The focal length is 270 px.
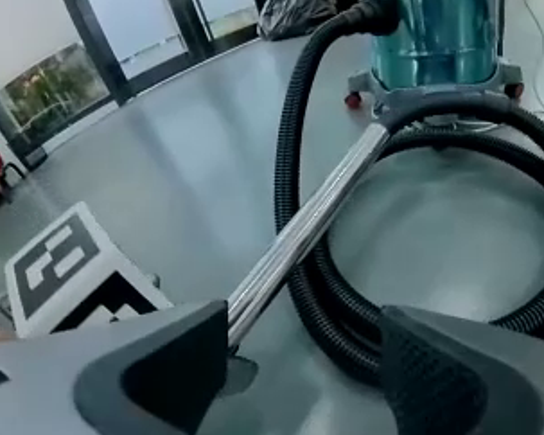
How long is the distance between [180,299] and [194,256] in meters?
0.09

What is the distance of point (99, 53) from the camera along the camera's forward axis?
181.7cm

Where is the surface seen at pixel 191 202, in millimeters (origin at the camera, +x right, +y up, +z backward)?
(-195, 34, -648)

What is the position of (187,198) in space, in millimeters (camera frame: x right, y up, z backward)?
(-209, 44, -665)

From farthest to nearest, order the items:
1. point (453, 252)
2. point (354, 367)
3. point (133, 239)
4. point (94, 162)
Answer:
point (94, 162)
point (133, 239)
point (453, 252)
point (354, 367)

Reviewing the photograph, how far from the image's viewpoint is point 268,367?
32.9 cm

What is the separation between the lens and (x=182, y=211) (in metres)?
0.64

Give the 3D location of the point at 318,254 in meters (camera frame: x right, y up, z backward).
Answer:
(0.058, -0.047, -0.340)

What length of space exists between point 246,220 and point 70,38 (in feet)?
7.82

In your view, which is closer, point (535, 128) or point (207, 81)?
point (535, 128)

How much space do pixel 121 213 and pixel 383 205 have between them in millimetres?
683

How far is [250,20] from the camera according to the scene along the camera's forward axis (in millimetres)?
2287

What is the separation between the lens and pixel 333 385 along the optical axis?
28.8cm

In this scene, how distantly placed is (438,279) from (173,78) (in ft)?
8.46

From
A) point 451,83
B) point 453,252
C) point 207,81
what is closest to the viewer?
point 453,252

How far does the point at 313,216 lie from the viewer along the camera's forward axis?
0.20m

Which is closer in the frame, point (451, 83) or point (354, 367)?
point (354, 367)

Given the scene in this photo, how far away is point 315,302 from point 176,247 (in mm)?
341

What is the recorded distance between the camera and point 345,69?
98.3 cm

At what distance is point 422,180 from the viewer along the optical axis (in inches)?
17.50

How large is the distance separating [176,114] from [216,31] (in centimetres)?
153.7

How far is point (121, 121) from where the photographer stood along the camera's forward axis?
1.66 metres
